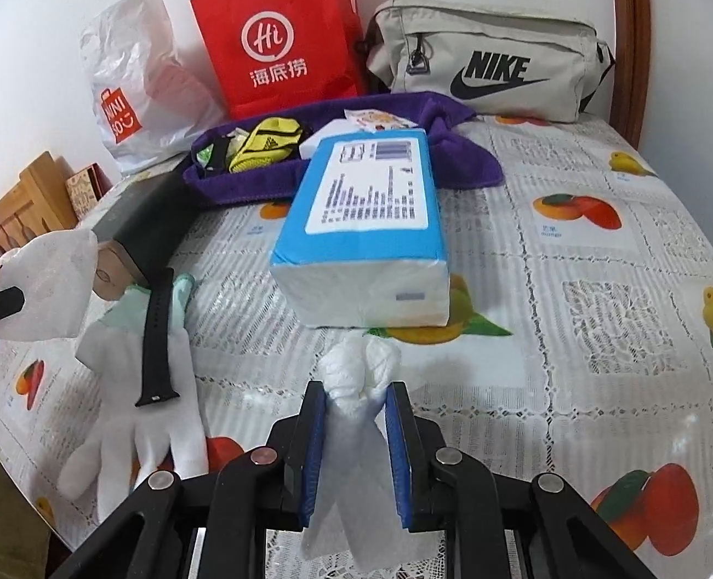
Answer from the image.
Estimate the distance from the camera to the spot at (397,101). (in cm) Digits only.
40.8
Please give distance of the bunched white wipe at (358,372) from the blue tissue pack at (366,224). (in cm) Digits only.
8.4
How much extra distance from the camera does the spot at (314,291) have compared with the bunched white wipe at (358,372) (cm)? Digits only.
6.2
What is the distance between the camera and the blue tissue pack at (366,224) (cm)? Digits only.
17.0
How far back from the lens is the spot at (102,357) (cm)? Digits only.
18.4
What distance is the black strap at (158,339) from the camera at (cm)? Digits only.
20.5
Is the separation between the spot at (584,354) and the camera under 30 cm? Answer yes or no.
yes
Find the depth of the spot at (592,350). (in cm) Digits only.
15.7
